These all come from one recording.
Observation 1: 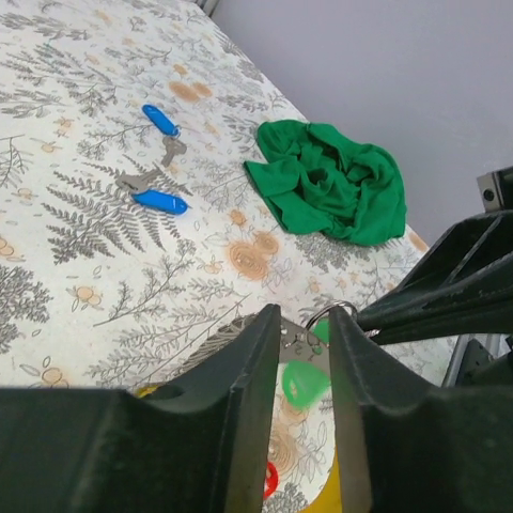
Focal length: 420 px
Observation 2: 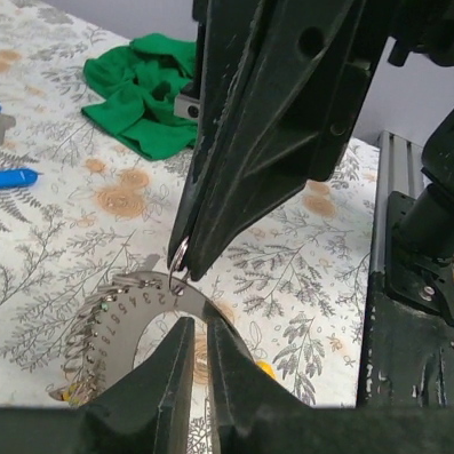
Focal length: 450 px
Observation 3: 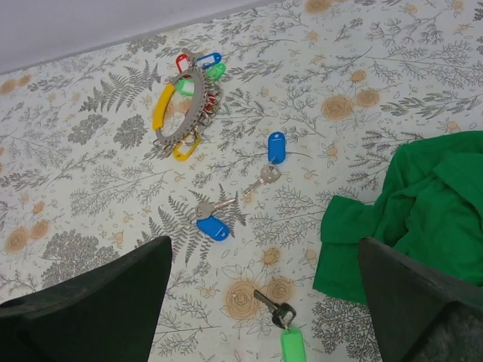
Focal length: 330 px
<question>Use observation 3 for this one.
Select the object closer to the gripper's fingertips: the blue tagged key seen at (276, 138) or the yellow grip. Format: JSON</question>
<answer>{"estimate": "blue tagged key"}</answer>
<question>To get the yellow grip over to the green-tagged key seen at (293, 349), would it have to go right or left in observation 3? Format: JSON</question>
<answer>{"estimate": "right"}</answer>
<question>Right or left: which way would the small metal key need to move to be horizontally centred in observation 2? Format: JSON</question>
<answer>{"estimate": "right"}</answer>
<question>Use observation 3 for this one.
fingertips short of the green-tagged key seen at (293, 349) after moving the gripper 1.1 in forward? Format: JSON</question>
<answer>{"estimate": false}</answer>
